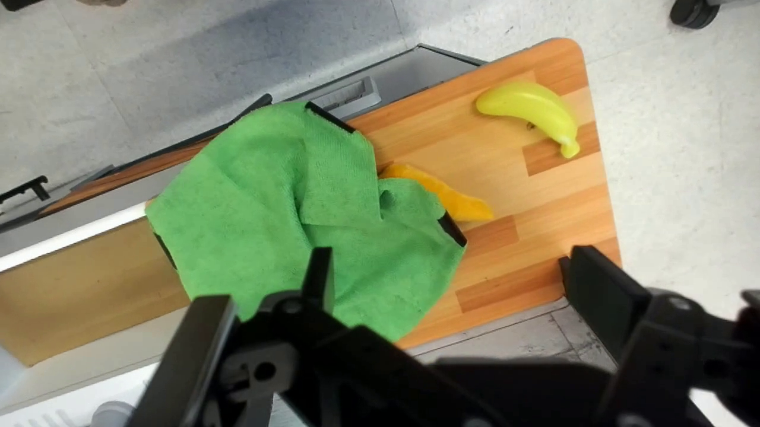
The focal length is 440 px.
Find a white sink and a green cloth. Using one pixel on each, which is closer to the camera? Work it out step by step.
White sink: at (113, 355), depth ≈ 52.0 cm
Green cloth: at (255, 208), depth ≈ 40.0 cm
Depths: 40.0 < 52.0
Closer to the camera: green cloth
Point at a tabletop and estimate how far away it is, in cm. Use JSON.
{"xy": [528, 190], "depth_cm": 40.6}
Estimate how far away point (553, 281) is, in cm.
44.8
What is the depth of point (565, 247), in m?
0.432
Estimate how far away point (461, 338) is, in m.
0.476
